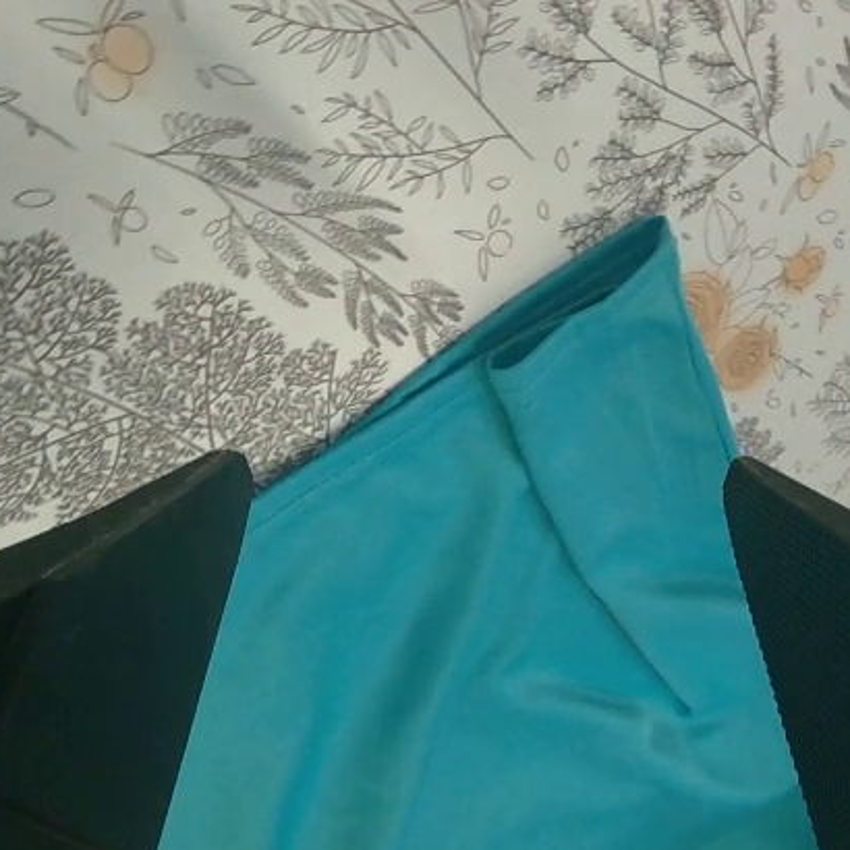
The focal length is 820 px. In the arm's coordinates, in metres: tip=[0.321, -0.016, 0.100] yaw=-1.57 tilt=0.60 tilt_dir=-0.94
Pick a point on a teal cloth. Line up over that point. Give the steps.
Teal cloth: at (488, 656)
Where the gripper would land: (325, 294)
Offset right in the image ≈ 0.045 m
Offset up in the image ≈ -0.158 m
Image right, in the arm's axes = (cos(yaw), sin(yaw)) = (cos(-1.57), sin(-1.57)) = (0.001, -1.000)
Image up, in the arm's axes = (-sin(yaw), cos(yaw)) = (1.000, 0.001)
Move = offset right * image right + offset up * image up = 0.045 * (0.001, -1.000) + (-0.158) * (1.000, 0.001) = (-0.158, -0.045) m
New position = tip + move = (0.321, -0.016) + (-0.158, -0.045) = (0.163, -0.061) m
Length of the move = sqrt((-0.158)^2 + (-0.045)^2) = 0.164 m
Lined up before the move (within 0.02 m)? 0.164 >= 0.02, so no
